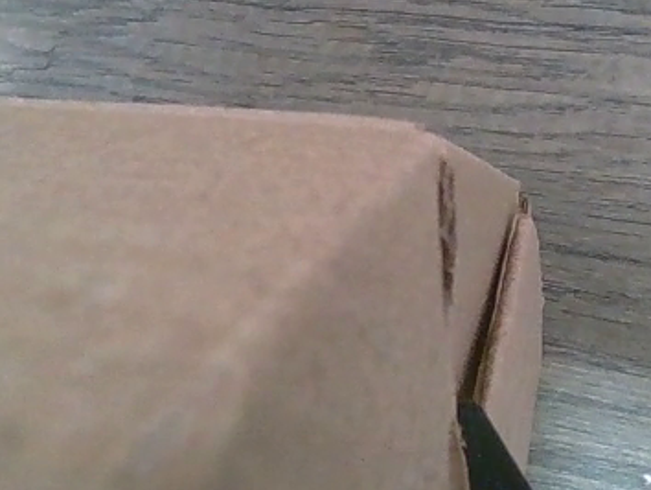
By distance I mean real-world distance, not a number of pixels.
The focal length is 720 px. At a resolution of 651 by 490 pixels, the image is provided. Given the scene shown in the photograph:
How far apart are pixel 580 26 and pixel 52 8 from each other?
0.521 ft

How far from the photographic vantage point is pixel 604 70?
16.4cm

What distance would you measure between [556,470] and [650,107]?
0.09m

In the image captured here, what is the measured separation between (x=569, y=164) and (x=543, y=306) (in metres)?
0.03

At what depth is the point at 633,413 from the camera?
16.0cm

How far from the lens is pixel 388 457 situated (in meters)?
0.07

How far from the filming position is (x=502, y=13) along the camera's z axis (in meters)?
0.17

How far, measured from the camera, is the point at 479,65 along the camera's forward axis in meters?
0.18

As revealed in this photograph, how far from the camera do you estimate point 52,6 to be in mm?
226

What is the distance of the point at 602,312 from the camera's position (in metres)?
0.16

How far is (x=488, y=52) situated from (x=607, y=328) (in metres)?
0.07

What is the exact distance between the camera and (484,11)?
0.17 metres

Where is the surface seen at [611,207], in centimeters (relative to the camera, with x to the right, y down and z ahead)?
(6.8, -0.9, 16.3)

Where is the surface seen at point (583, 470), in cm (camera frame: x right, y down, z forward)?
(6.0, 5.2, 16.3)

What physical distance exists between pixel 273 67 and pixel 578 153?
0.09 meters

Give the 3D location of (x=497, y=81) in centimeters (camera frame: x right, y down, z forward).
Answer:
(4.3, -4.1, 17.4)

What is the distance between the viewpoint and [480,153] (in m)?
0.17
